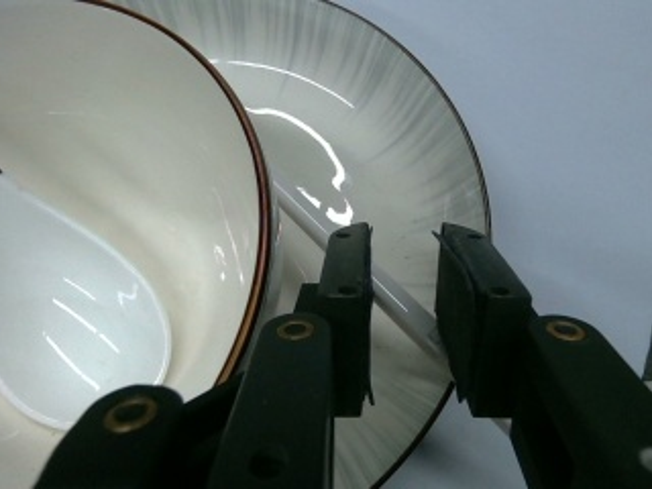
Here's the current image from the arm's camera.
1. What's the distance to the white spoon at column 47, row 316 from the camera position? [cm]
12.0 cm.
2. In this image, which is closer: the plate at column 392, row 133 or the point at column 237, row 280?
The point at column 237, row 280.
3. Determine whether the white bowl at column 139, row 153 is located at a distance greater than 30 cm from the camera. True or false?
False.
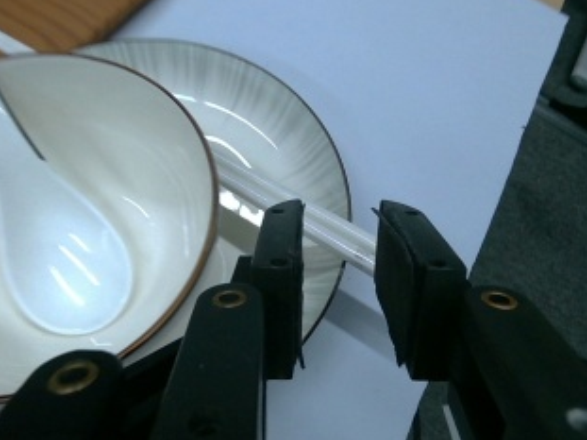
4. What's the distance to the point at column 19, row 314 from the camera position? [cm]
15.7 cm.
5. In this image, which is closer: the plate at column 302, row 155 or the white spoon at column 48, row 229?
The white spoon.
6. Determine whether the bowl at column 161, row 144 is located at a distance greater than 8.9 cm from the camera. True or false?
True.
